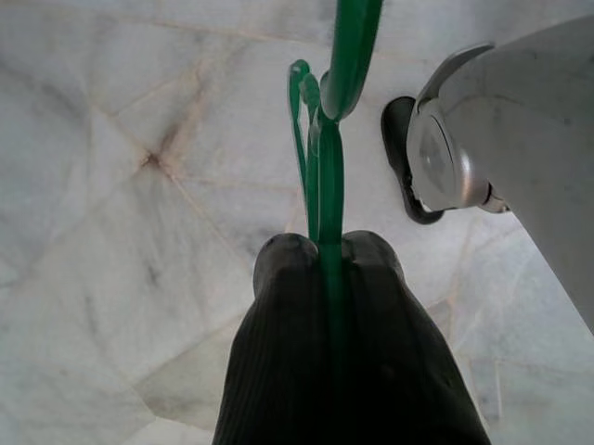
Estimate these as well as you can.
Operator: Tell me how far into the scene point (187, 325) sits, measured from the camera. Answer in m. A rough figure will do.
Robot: Around 0.71 metres.
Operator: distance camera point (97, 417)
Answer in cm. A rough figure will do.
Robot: I'd estimate 79 centimetres.
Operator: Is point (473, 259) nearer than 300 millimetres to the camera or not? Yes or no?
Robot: no
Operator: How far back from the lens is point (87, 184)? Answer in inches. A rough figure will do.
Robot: 26 inches, roughly.
